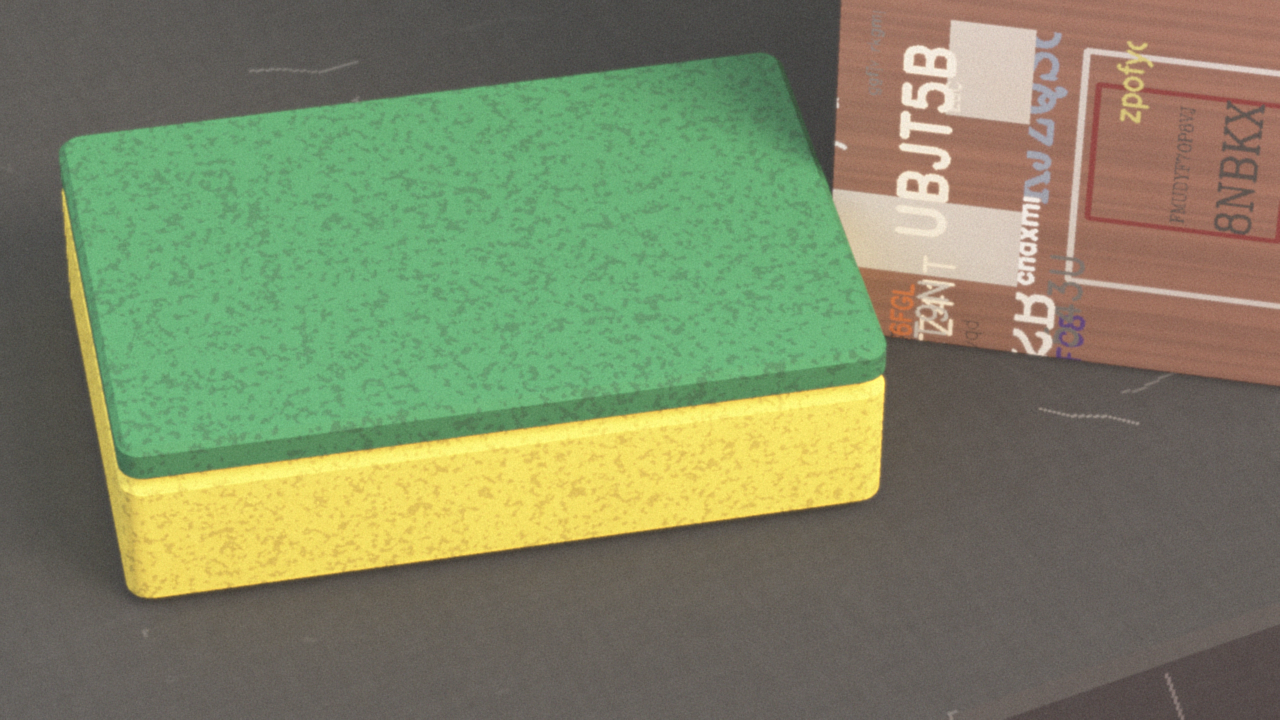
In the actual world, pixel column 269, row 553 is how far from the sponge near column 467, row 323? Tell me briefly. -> 41 millimetres or so.
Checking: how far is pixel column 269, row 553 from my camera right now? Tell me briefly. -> It's roughly 689 millimetres from the lens.
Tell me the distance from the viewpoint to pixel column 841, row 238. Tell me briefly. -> Roughly 706 millimetres from the viewpoint.
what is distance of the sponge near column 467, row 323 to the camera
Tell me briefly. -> Roughly 692 millimetres from the viewpoint.
